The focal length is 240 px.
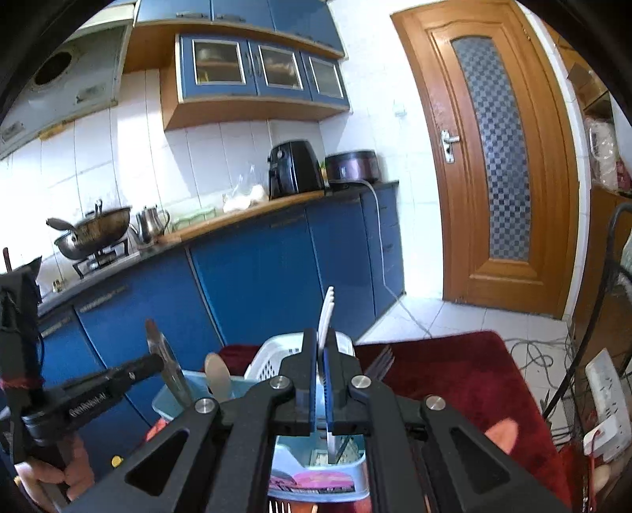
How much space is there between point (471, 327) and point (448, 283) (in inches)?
12.90

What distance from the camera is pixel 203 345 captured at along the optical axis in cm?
67.2

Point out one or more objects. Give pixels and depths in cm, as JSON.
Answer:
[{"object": "white fork", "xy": [326, 319], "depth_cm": 12.2}]

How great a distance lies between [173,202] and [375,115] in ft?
4.202

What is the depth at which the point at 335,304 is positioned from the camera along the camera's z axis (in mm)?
1124

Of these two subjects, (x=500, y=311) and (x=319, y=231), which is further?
(x=500, y=311)

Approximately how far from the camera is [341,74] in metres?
1.231

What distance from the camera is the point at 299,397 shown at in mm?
77

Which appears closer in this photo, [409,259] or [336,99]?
[336,99]

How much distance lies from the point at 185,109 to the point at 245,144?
48.2cm

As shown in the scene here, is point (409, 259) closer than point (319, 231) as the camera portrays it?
No

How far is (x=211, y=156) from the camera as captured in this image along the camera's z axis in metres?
1.072

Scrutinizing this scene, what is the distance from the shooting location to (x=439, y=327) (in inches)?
48.49

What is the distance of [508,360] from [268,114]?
4.855 ft

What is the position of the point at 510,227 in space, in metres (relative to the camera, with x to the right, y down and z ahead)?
(1.043, -0.248, 0.983)

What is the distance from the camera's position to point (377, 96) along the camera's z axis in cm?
118.3

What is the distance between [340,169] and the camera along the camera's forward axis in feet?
4.224

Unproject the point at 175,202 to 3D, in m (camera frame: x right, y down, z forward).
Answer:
(-0.677, -0.341, 0.981)
